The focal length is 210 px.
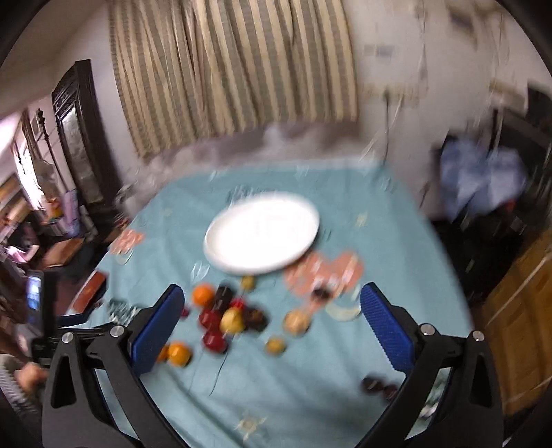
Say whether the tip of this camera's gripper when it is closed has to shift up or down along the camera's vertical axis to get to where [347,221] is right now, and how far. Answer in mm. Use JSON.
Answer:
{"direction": "up", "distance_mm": 45}

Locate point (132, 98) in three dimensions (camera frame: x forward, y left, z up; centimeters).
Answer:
(101.1, 96.0, 86.7)

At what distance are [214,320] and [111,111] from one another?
5.726ft

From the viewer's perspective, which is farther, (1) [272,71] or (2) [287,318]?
(1) [272,71]

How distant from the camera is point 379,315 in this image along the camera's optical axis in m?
0.090

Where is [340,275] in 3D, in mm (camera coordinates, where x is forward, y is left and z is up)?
(352, -118, -89)

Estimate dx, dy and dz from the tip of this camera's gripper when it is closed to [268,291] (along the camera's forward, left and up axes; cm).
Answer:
(23.3, 0.9, -8.0)

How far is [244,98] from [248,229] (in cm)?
79.1

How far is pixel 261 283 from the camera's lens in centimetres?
37.9

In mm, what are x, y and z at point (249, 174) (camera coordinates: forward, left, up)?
(762, 86, 187)

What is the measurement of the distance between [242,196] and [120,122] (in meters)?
1.385

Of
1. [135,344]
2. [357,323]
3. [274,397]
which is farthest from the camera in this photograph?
[357,323]

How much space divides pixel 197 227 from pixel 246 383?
428 mm

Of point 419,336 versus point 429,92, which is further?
point 429,92

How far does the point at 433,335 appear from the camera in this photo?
5.8 cm

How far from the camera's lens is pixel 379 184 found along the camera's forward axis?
1.785 feet

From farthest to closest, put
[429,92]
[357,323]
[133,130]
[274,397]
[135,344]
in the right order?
[133,130] → [429,92] → [357,323] → [274,397] → [135,344]

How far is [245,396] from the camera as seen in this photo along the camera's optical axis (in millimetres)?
217

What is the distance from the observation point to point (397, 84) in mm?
835

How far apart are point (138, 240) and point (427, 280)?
735mm

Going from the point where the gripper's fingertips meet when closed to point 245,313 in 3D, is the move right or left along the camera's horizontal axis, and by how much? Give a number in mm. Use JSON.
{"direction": "left", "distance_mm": 43}

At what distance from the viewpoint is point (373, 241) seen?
39.1 cm

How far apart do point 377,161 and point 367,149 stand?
1.853 ft

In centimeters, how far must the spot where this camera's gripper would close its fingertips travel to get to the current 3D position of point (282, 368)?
20.0

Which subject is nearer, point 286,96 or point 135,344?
point 135,344

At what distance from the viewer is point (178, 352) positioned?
258 millimetres

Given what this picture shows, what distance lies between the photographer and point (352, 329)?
10.65 inches
